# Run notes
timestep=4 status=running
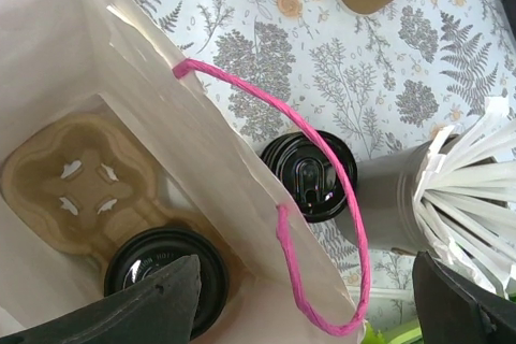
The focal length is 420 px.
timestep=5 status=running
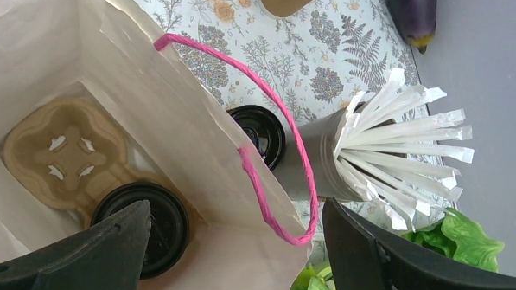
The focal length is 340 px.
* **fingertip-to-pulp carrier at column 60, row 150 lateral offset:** Left 0.207 m
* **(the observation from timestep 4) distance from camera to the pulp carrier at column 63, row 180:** 0.369 m
